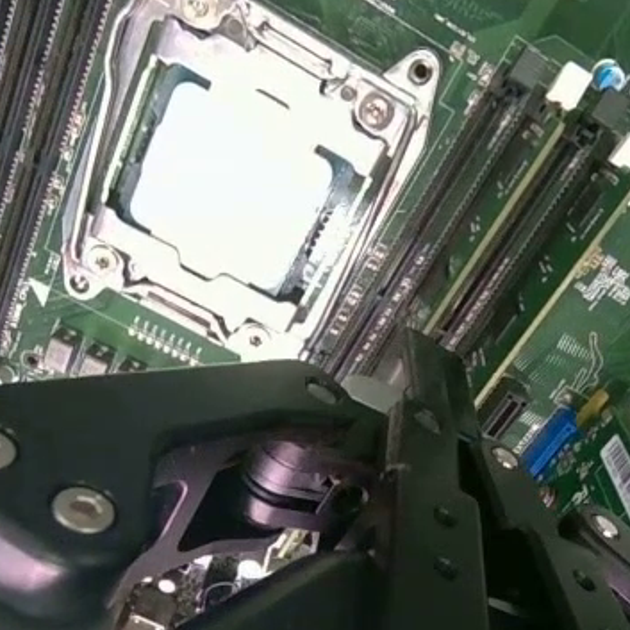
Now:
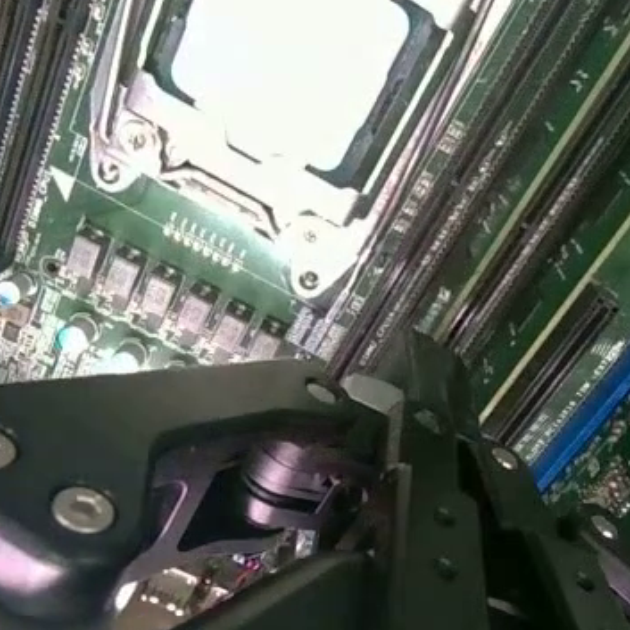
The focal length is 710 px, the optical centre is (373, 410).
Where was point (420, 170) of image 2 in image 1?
[350, 284]
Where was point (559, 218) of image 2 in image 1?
[474, 324]
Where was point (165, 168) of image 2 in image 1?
[127, 282]
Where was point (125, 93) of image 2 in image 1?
[92, 221]
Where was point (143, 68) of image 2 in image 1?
[106, 203]
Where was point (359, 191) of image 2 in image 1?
[296, 304]
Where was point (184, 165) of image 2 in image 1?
[144, 280]
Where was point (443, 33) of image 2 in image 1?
[363, 178]
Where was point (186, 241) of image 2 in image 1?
[148, 340]
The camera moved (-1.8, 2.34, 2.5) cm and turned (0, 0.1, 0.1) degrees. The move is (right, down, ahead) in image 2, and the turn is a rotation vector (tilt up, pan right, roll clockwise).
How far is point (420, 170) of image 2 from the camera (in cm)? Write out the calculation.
Same point in image 1: (350, 284)
Lens distortion: small
Corrected for the turn = (350, 284) rotated by (0, -0.1, -0.1) degrees = (349, 284)
Shift in y = 284 - 170 = 114 px
Pixels from centre = 284 - 410 = -126 px
Depth = (focal length × move down - pixels from centre × move ahead) / shift = (710 × 2.34 - (-126) × 2.5) / 114 = (1661.4 - (-315)) / 114 = 1976.4 / 114 = 17.3 cm
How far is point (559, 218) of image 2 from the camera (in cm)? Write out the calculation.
Same point in image 1: (474, 324)
Lens distortion: small
Corrected for the turn = (474, 324) rotated by (0, -0.1, -0.1) degrees = (473, 324)
Shift in y = 324 - 218 = 106 px
Pixels from centre = 324 - 410 = -86 px
Depth = (focal length × move down - pixels from centre × move ahead) / shift = (710 × 2.34 - (-86) × 2.5) / 106 = (1661.4 - (-215)) / 106 = 1876.4 / 106 = 17.7 cm
